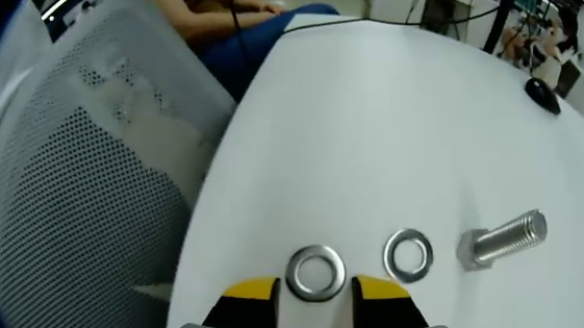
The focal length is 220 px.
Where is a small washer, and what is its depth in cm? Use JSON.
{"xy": [305, 294], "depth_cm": 12.1}
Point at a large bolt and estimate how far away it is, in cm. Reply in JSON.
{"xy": [481, 247], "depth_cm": 10.4}
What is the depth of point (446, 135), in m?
0.170
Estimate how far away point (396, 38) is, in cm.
25.7
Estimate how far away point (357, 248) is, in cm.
13.3
